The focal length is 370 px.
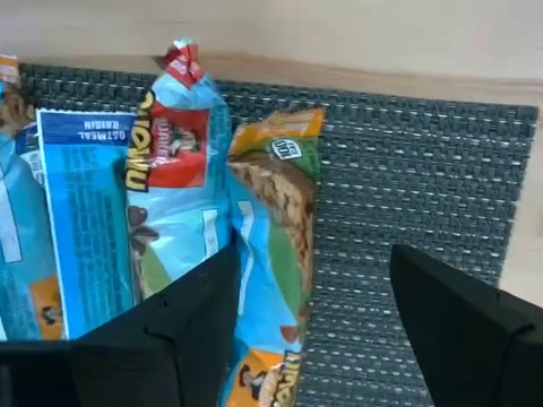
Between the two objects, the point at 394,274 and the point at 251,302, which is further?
the point at 251,302

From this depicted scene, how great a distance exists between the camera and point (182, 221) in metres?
0.131

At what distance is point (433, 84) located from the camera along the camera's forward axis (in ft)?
0.422

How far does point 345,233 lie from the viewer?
0.145 m

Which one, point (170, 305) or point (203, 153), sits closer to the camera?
point (170, 305)

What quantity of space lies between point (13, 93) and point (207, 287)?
108 mm

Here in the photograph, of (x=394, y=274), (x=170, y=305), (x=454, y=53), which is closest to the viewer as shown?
(x=170, y=305)

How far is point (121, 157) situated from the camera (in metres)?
0.136

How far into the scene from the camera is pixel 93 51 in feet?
0.461

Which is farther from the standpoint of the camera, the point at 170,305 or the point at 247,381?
the point at 247,381

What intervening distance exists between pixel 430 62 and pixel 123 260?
132 millimetres

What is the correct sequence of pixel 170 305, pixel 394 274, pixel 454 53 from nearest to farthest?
pixel 170 305
pixel 394 274
pixel 454 53

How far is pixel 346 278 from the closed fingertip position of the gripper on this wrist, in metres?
0.046

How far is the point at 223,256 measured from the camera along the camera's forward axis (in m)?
0.096

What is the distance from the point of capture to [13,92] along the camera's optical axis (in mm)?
129

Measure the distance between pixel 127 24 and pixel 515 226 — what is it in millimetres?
165

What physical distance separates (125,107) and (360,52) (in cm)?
9.1

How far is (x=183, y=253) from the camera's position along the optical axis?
0.132 meters

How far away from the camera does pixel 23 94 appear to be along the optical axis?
0.136 meters

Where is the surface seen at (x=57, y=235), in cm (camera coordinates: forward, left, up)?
(12.6, 7.1, -1.1)

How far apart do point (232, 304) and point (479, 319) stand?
0.056 meters

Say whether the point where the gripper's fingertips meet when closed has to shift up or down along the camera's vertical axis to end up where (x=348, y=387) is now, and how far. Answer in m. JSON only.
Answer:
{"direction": "down", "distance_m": 0.064}

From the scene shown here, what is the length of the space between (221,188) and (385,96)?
0.223ft

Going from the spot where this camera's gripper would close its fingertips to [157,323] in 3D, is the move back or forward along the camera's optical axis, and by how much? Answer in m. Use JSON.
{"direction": "back", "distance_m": 0.046}

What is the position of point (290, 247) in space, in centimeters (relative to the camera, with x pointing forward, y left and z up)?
(12.4, -0.6, -1.5)

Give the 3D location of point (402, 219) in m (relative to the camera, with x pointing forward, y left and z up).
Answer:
(0.141, -0.051, -0.006)

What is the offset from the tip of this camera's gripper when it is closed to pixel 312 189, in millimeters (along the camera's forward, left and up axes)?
(18, 1, 22)
